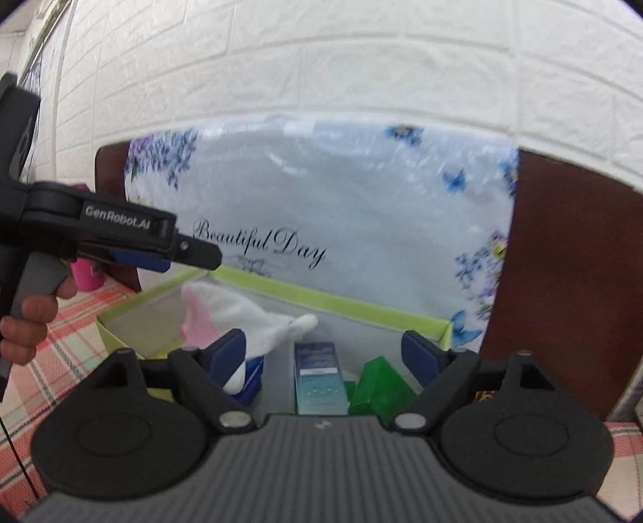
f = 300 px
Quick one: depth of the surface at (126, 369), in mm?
69 mm
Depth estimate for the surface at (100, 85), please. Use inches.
15.3 in
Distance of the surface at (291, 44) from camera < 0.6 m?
yes
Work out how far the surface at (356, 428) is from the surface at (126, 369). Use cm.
6.6 cm
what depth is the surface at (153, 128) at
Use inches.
13.8 in
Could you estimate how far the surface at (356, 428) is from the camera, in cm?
5.5 cm
